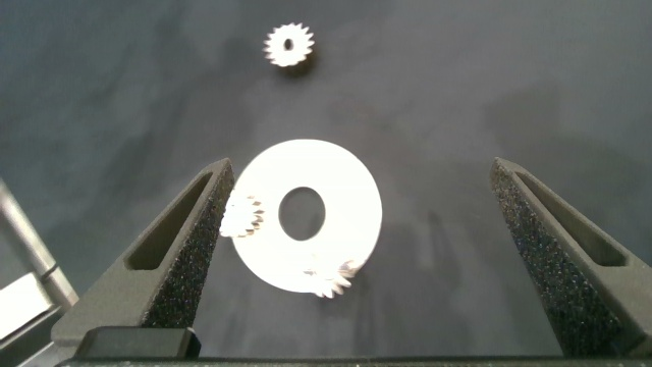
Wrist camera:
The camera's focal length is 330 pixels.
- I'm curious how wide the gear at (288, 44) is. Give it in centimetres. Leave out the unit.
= 4.7
